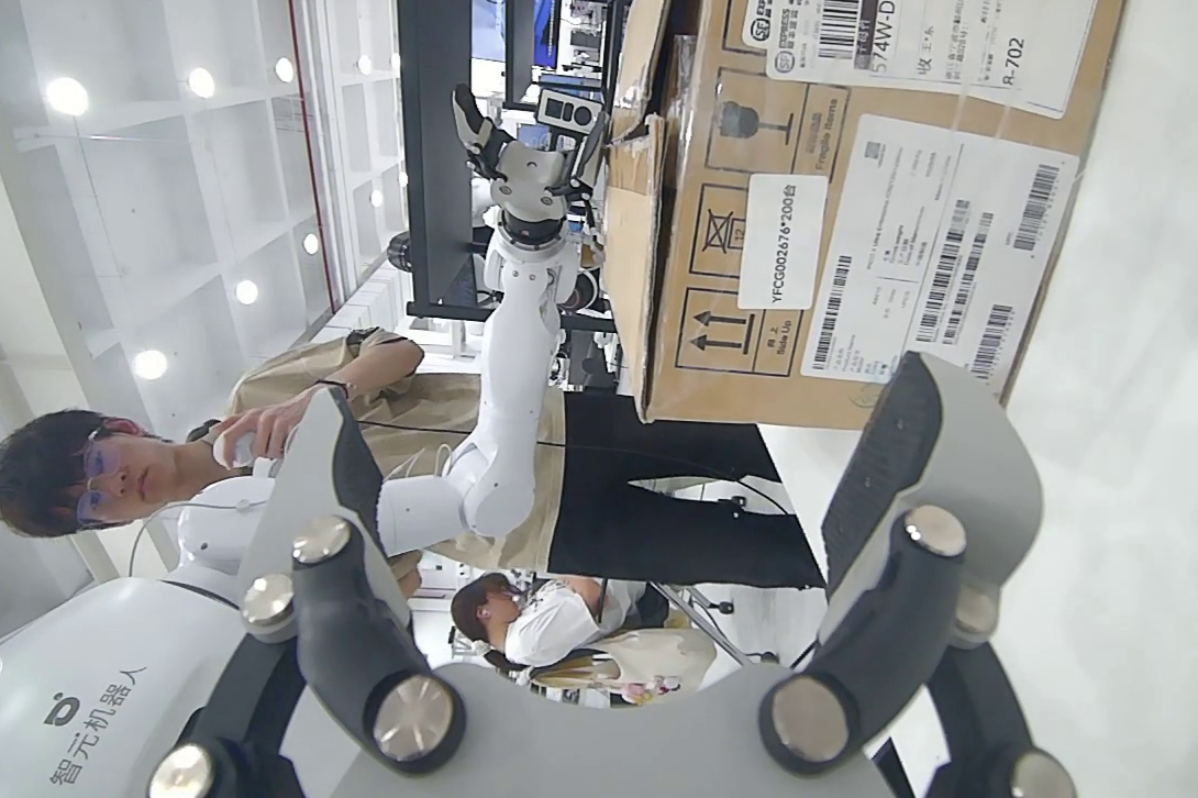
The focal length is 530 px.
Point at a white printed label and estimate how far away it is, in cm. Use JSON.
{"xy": [777, 254], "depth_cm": 20.3}
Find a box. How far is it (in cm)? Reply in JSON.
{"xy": [851, 177], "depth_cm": 19.4}
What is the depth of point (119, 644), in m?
0.35
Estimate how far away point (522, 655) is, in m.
1.45
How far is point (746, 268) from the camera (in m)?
0.20
